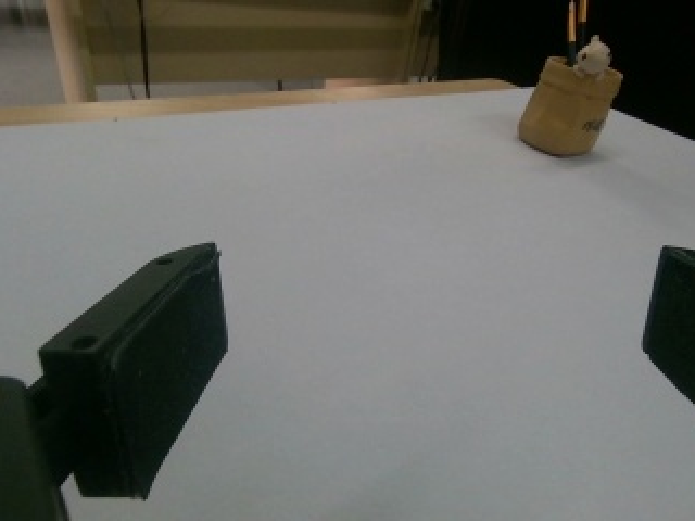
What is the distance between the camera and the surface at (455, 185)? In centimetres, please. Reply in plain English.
35.8 centimetres, roughly.

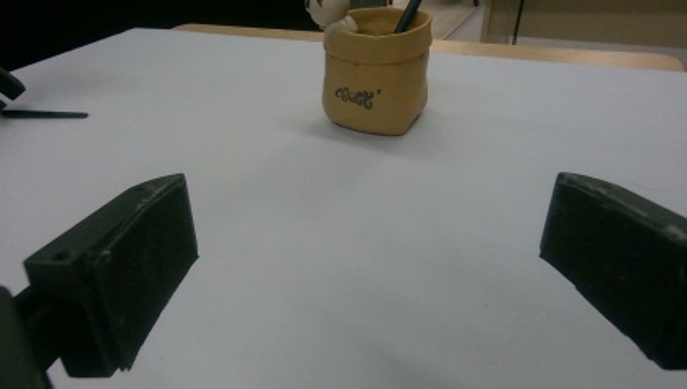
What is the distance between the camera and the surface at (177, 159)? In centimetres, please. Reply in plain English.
28.4 centimetres, roughly.

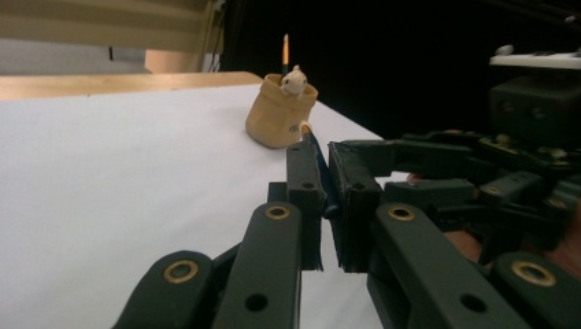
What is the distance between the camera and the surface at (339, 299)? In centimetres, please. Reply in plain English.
23.0 centimetres, roughly.

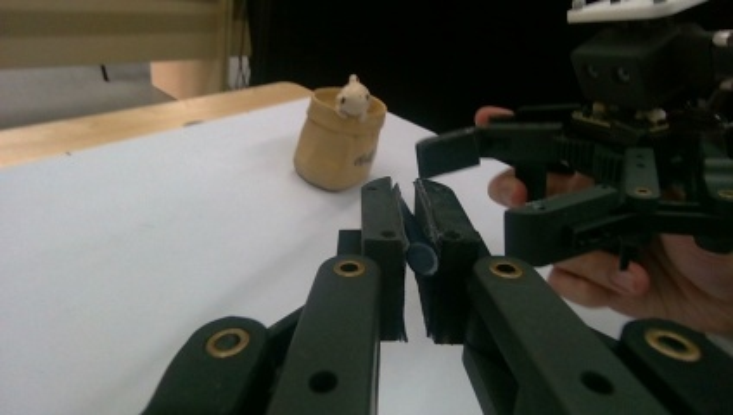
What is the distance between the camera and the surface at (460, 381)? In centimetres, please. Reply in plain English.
22.4 centimetres, roughly.

